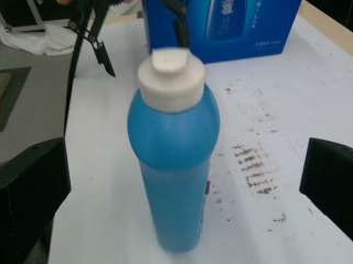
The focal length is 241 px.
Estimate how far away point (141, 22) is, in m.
0.566
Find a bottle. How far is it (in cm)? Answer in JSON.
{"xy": [174, 160], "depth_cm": 11.7}
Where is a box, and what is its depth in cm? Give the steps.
Pixel: (226, 27)
Edge pixels: (146, 31), (289, 31)
Size in the image = 289 - 146 = 143 px
Physical size: about 24.9 cm
Depth = focal length * physical size / size in the image = 241 * 24.9 / 143 = 42.0 cm
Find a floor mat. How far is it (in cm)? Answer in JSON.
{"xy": [4, 109], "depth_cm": 140.3}
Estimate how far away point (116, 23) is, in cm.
57.4
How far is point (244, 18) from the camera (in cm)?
38.5
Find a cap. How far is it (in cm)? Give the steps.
Pixel: (171, 77)
Edge pixels: (138, 79), (203, 79)
Size in the image = 203 - 138 = 65 px
Physical size: about 2.9 cm
Depth = focal length * physical size / size in the image = 241 * 2.9 / 65 = 10.8 cm
